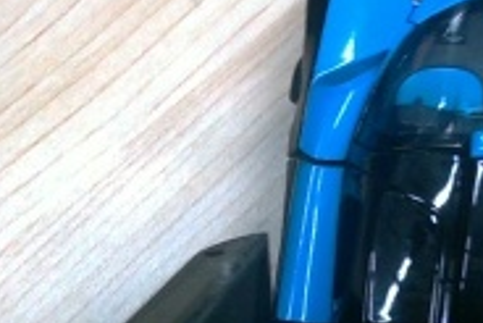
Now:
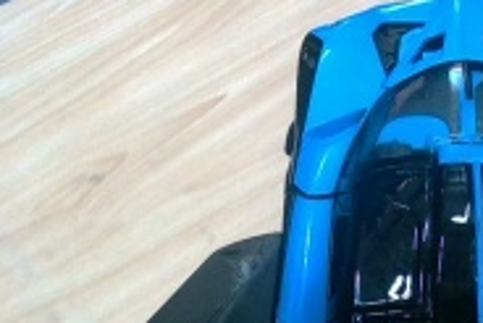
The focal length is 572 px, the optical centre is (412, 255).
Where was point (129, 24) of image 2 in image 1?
out of view
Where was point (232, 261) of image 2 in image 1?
on the gripper
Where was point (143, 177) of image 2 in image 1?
out of view
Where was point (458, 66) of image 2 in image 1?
moved
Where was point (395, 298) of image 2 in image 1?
moved
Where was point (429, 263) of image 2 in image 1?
moved
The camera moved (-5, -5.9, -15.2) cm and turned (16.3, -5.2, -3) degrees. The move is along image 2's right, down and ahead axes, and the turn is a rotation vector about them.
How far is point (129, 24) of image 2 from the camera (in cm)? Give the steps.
In image 1: out of view, so can't triangulate
Depth by eye ≈ 40.9 cm
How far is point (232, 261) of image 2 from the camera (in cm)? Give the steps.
In image 1: it moves with the camera, so can't triangulate
Depth by eye ≈ 8.8 cm
